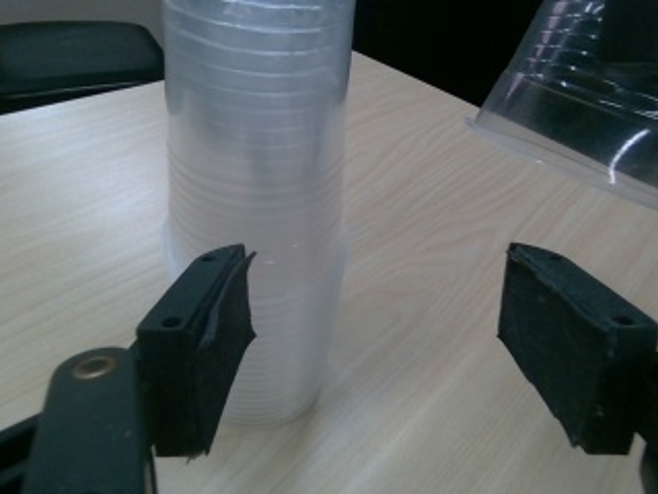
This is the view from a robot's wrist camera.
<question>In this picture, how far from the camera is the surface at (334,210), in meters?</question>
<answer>~0.154 m.</answer>
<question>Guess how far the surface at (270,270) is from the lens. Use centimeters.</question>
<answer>~14.6 cm.</answer>
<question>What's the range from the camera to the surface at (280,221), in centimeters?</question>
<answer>~13.8 cm.</answer>
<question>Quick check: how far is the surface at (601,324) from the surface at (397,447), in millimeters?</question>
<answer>~165 mm.</answer>
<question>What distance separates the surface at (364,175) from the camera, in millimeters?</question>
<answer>~381 mm.</answer>
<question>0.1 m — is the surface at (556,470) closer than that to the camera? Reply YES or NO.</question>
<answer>NO.</answer>
